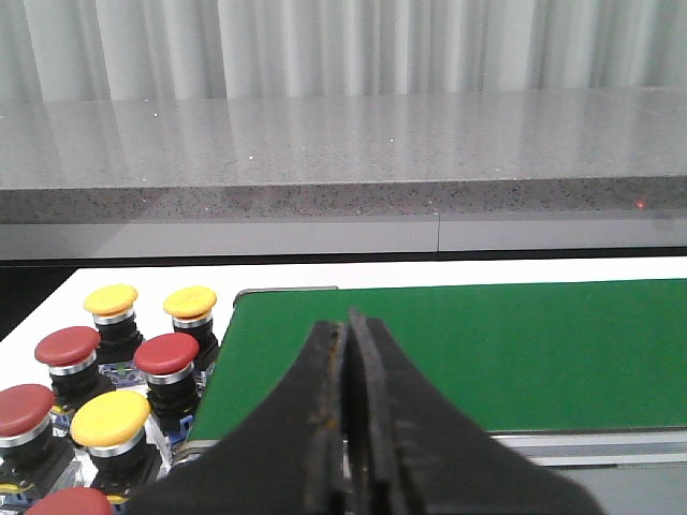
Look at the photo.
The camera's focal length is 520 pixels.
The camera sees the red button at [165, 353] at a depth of 0.326 m.
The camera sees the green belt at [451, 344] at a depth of 0.333 m.
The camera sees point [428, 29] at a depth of 1.104 m.
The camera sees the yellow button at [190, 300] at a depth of 0.385 m.
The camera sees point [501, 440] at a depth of 0.262 m.
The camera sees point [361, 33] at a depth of 1.082 m.
